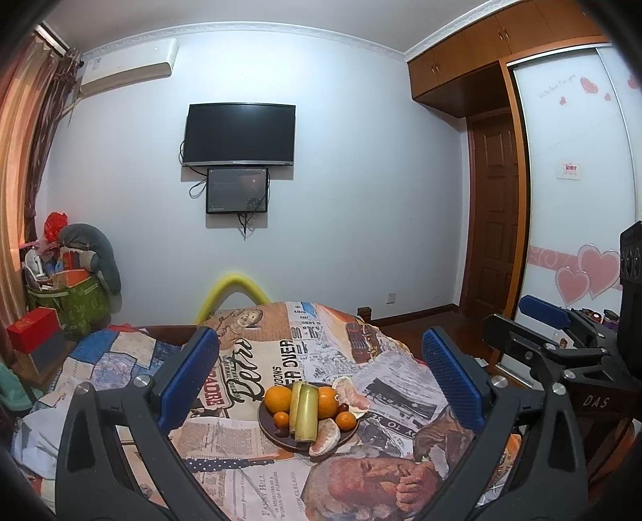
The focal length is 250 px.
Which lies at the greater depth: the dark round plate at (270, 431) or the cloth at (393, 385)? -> cloth
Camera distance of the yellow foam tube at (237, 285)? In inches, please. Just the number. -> 62.9
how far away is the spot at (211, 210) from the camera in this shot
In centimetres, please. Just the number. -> 140.3
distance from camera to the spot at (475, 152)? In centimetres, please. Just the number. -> 190.8
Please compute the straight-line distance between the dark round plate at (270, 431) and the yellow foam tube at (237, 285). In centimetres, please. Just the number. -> 133.7
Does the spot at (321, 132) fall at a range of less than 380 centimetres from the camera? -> yes
